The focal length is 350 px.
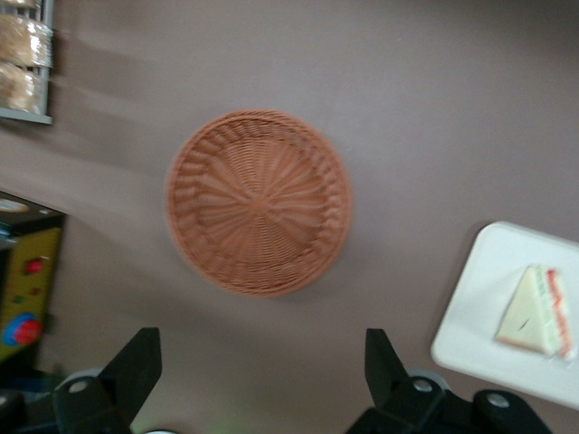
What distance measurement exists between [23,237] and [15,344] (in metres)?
0.193

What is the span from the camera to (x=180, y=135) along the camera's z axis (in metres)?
0.593

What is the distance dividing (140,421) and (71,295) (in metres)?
0.286

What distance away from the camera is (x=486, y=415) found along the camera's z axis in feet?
0.297

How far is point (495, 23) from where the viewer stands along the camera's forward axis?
1.717 ft

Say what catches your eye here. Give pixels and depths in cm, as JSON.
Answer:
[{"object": "basket", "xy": [258, 201], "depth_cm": 58.9}, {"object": "tray", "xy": [485, 312], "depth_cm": 59.3}, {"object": "sandwich", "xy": [536, 312], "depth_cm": 58.6}]

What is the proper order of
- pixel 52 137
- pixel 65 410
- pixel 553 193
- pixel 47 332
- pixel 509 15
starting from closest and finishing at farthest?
pixel 65 410, pixel 509 15, pixel 553 193, pixel 52 137, pixel 47 332

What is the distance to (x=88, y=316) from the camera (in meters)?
0.664

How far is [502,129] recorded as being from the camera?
547 mm

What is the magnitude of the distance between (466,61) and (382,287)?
0.385 meters

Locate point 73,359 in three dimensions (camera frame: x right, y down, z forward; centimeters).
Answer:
(-42.7, 27.0, 68.2)

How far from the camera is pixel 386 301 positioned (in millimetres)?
608

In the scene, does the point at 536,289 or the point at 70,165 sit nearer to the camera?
the point at 536,289

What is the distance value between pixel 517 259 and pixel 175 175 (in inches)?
22.46

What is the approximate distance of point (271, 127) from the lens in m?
0.538

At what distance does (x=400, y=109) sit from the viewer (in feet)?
1.822

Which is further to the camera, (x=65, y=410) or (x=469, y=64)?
(x=469, y=64)

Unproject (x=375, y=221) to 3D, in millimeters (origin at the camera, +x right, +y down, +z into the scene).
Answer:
(140, -1, 587)
